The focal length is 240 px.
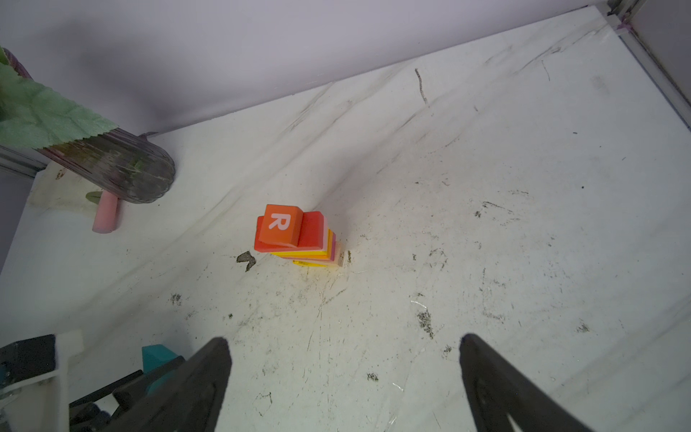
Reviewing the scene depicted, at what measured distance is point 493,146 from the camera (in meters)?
0.333

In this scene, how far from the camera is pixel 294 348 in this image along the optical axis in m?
0.304

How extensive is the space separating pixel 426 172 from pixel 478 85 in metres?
0.157

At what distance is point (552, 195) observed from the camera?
0.976ft

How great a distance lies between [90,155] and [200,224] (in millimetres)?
165

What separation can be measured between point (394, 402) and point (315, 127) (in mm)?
371

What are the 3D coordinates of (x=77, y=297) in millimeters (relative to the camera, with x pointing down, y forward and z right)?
(138, 405, -441)

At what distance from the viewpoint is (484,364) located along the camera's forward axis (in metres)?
0.078

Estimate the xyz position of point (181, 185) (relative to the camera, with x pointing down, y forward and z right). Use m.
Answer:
(-0.038, 0.433, -0.284)

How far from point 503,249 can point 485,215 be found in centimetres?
4.3

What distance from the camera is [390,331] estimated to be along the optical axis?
28.8cm

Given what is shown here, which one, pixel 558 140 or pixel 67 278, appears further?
pixel 67 278

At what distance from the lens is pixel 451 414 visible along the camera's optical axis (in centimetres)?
25.0

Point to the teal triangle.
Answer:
(157,357)

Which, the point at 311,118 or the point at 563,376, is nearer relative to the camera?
the point at 563,376

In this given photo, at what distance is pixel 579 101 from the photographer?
32.8 cm

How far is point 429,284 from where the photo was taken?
0.967 feet

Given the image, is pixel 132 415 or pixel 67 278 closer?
pixel 132 415
